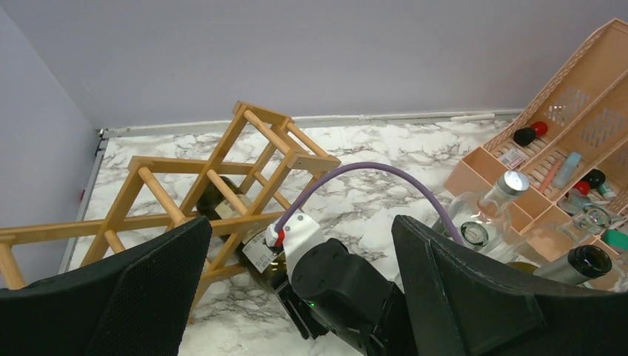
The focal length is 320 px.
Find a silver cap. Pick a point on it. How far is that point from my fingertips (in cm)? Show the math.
Where the fingertips would meet: at (301, 222), depth ≈ 14.9 cm
Silver cap: at (513, 182), depth ≈ 40.0 cm
Ahead = object depth − fingertip depth = 40.0 − 14.9 = 25.1 cm
Right of the fingertips ≈ 25.5 cm
Down from the fingertips ≈ -1.9 cm
Total distance = √(ahead² + right² + down²) = √(25.1² + 25.5² + (-1.9)²) = 35.8 cm
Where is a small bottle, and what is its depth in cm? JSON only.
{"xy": [585, 263], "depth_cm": 28.8}
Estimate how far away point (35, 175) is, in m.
0.540
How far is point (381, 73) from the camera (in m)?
0.700
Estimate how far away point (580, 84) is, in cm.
65.9
